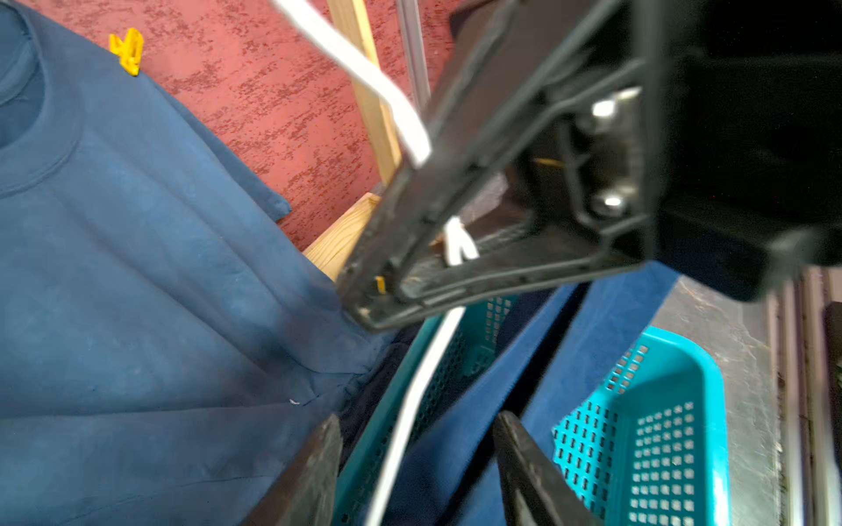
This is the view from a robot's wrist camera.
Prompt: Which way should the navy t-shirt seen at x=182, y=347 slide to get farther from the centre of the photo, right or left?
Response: left

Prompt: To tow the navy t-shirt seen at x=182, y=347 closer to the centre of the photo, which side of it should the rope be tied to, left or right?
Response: right

